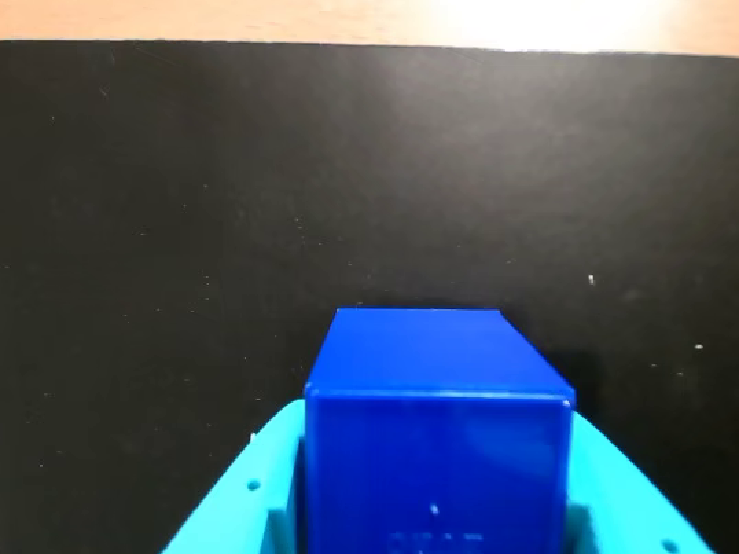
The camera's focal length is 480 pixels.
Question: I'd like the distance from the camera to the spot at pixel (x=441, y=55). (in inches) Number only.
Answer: 5.7

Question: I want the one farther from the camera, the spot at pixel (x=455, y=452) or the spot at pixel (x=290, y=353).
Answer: spot at pixel (x=290, y=353)

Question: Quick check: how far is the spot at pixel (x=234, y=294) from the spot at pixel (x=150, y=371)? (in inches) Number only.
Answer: 1.6

